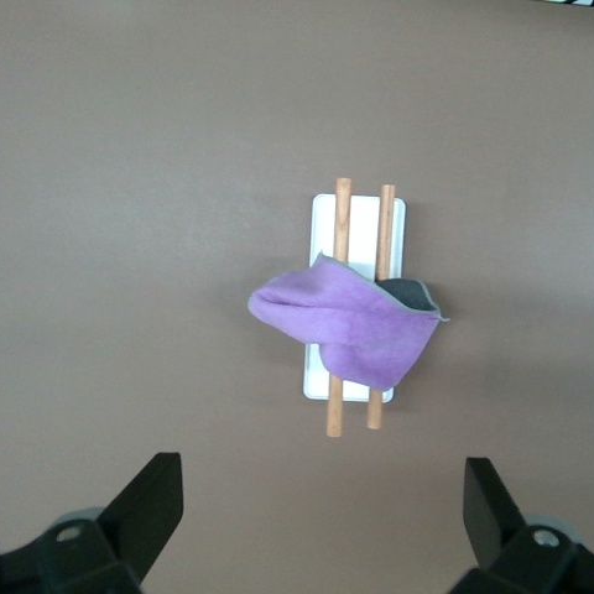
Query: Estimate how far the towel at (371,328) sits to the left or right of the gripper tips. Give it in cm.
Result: 2.5 cm right or so.
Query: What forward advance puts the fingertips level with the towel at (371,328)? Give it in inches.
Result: About 11.2 in, forward only.
